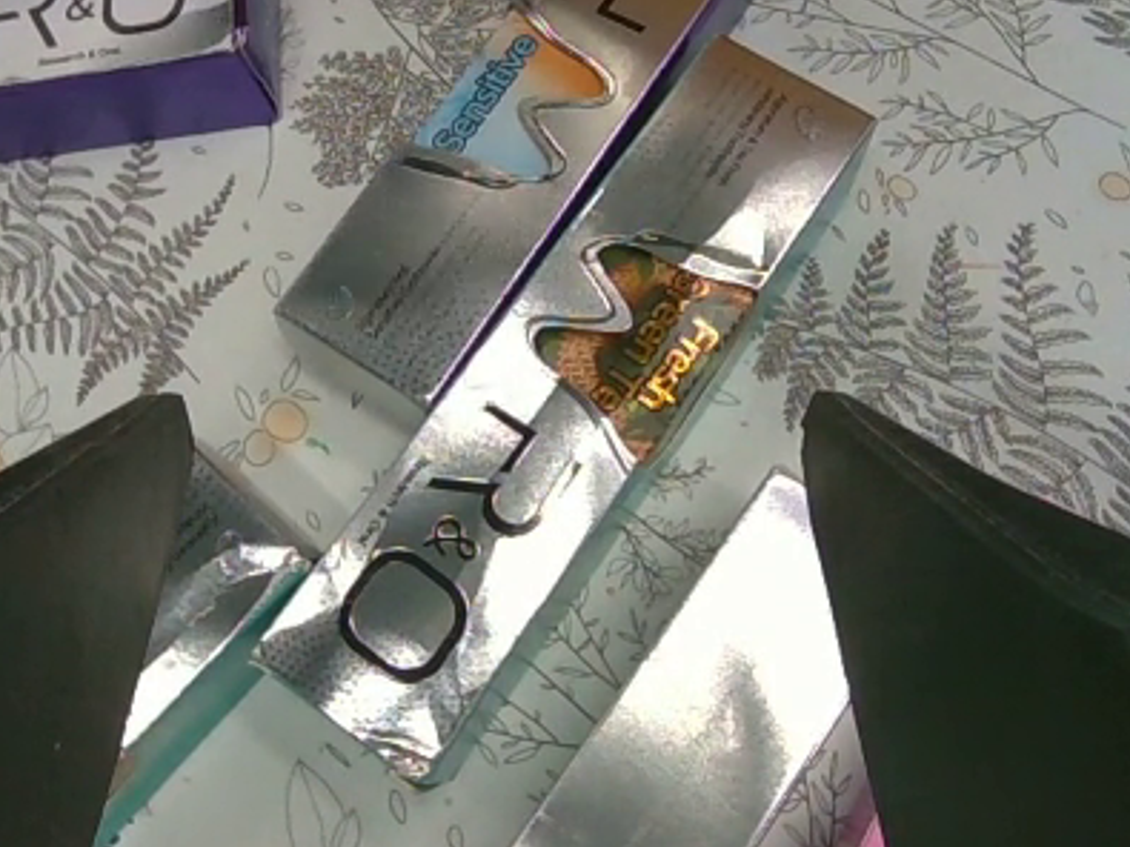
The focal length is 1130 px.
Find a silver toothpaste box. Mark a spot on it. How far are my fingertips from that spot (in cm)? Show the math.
Where the fingertips would meet: pixel (491, 420), depth: about 14.9 cm
Silver toothpaste box: pixel (619, 341), depth: about 25.7 cm
Ahead = object depth - fingertip depth = 25.7 - 14.9 = 10.8 cm
Right of the fingertips: about 2.8 cm
Down from the fingertips: about -0.4 cm
Total distance = sqrt(ahead^2 + right^2 + down^2) = sqrt(10.8^2 + 2.8^2 + (-0.4)^2) = 11.2 cm
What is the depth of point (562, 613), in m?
0.272
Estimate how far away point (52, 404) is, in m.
0.312
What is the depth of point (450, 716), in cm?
23.2
